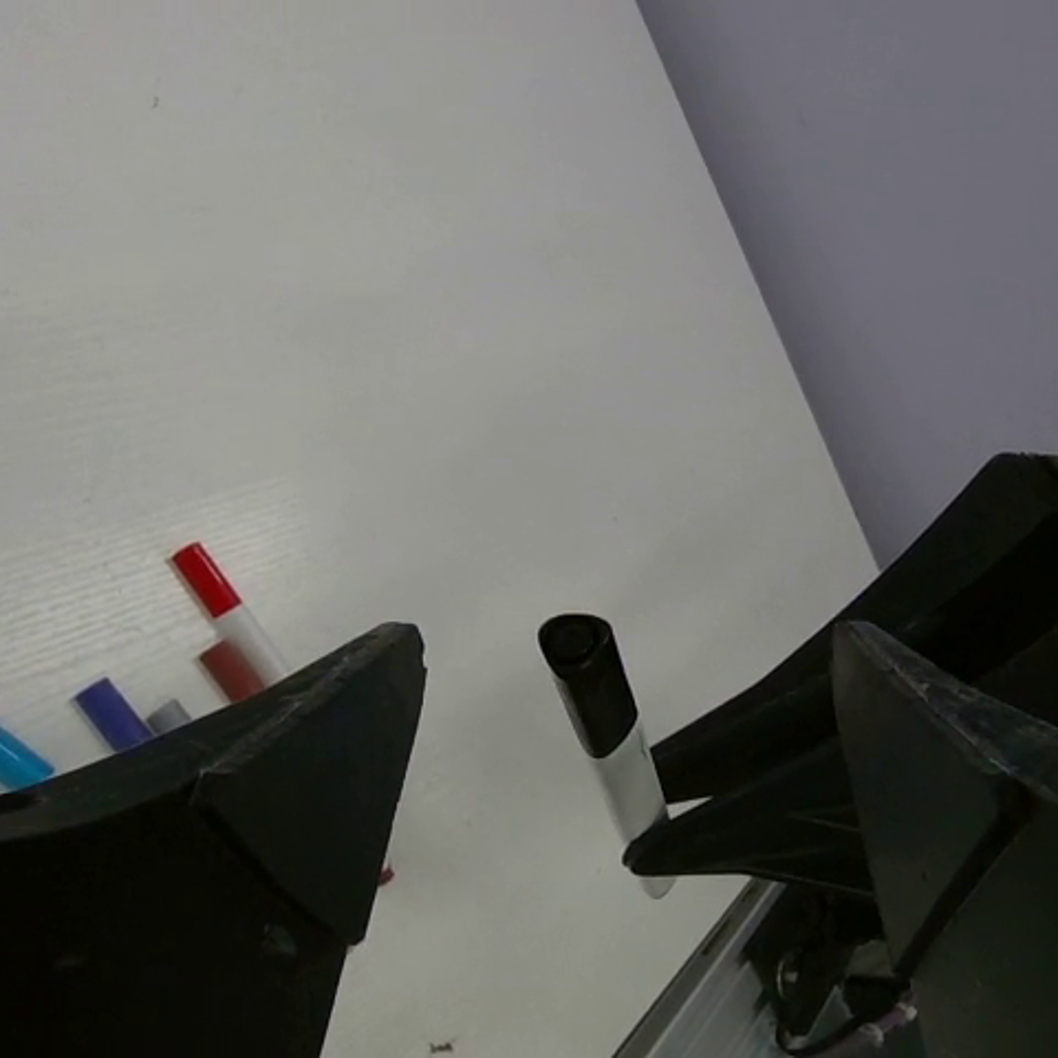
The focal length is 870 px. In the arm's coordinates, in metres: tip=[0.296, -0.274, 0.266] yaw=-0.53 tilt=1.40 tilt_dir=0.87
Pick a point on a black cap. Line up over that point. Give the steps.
Black cap: pixel (576, 640)
Where the gripper would land: (625, 635)
Gap right in the image: about -0.010 m
Gap up in the image: about -0.003 m
Image right, in the arm's axes = (cos(yaw), sin(yaw)) = (cos(-0.53), sin(-0.53)) = (0.863, -0.506)
Image up, in the arm's axes = (-sin(yaw), cos(yaw)) = (0.506, 0.863)
Move = gap right * image right + gap up * image up = -0.010 * (0.863, -0.506) + (-0.003) * (0.506, 0.863) = (-0.010, 0.002) m
New position = tip + move = (0.296, -0.274) + (-0.010, 0.002) = (0.286, -0.272) m
Length of the move = sqrt((-0.010)^2 + 0.002^2) = 0.010 m
Lined up to begin with (within 0.02 m)? 0.010 < 0.02, so yes
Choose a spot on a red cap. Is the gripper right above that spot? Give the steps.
Red cap: pixel (195, 563)
Where the gripper would land: (625, 635)
Gap right in the image: about -0.005 m
Gap up in the image: about 0.090 m
Image right, in the arm's axes = (cos(yaw), sin(yaw)) = (cos(-0.53), sin(-0.53)) = (0.863, -0.506)
Image up, in the arm's axes = (-sin(yaw), cos(yaw)) = (0.506, 0.863)
Move = gap right * image right + gap up * image up = -0.005 * (0.863, -0.506) + 0.090 * (0.506, 0.863) = (0.041, 0.080) m
New position = tip + move = (0.296, -0.274) + (0.041, 0.080) = (0.337, -0.194) m
Length of the move = sqrt(0.041^2 + 0.080^2) = 0.090 m
Lined up (within 0.02 m)? 0.090 >= 0.02, so no
